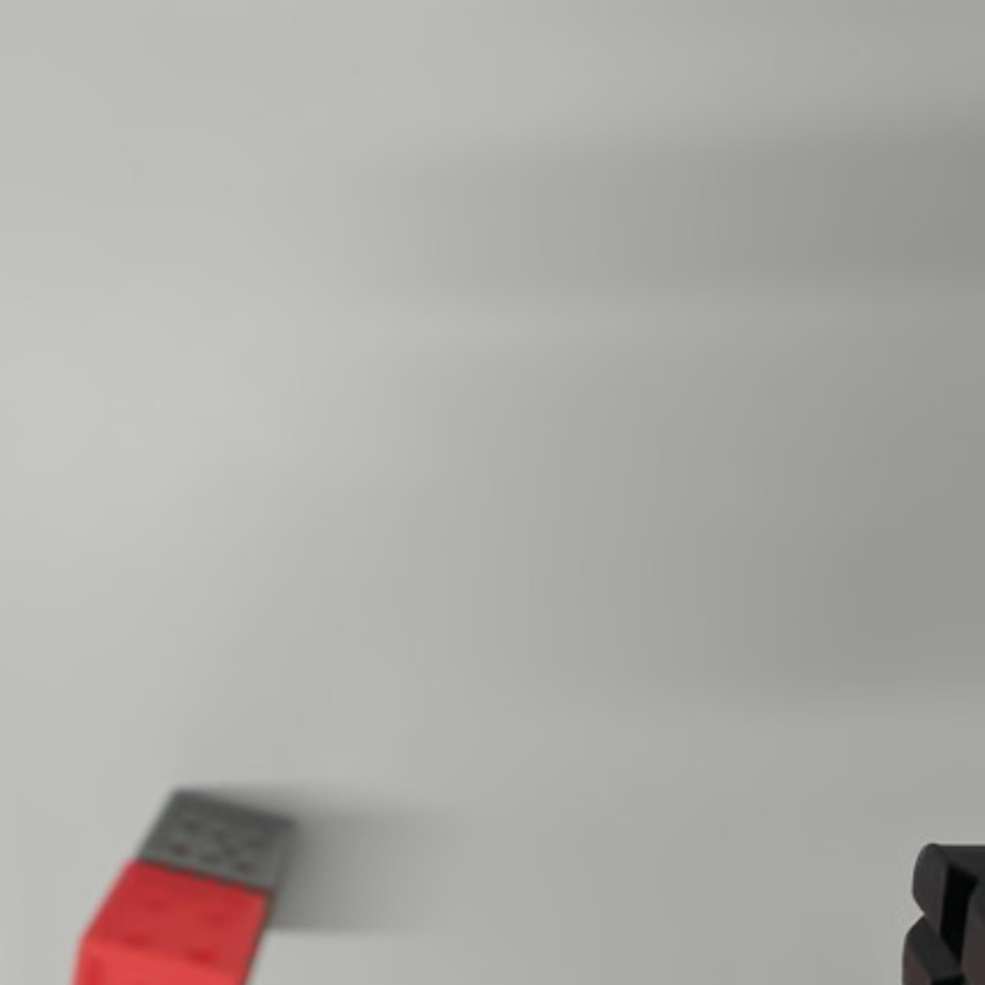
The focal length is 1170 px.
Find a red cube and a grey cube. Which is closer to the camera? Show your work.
Red cube: at (163, 981), depth ≈ 39.4 cm
Grey cube: at (223, 837), depth ≈ 47.1 cm
Comparison: 39.4 < 47.1
Answer: red cube
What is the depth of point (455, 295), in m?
0.440
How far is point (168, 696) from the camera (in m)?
0.483
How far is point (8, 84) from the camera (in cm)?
42.5
